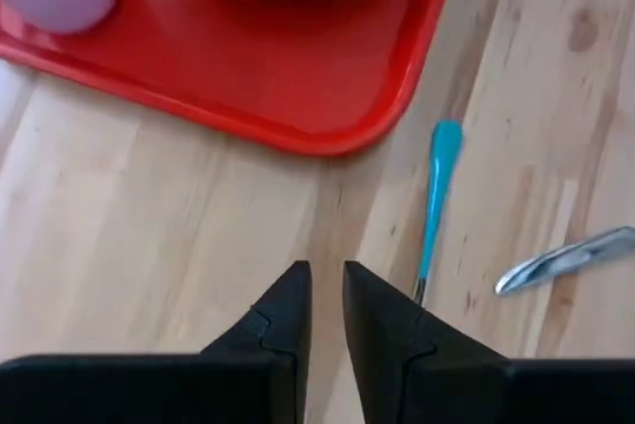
right or left: where does the knife @ x=612, y=245 have to go to get to the cup @ x=62, y=17? Answer: left
Picture-wise, does getting the knife @ x=612, y=245 to the cup @ x=62, y=17 require moving it down or up? Answer: up
